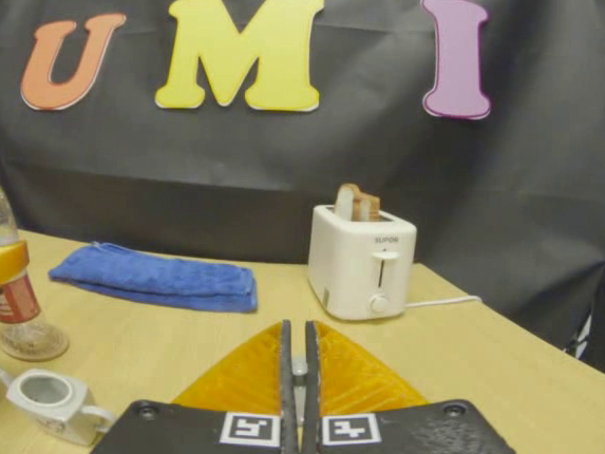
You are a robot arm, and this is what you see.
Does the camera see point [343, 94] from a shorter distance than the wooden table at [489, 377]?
no
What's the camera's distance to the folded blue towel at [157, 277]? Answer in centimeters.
58.3
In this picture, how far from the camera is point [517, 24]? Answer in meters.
0.561
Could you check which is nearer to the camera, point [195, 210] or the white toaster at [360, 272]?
white toaster at [360, 272]
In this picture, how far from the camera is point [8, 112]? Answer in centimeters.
68.1
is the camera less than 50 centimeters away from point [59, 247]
no
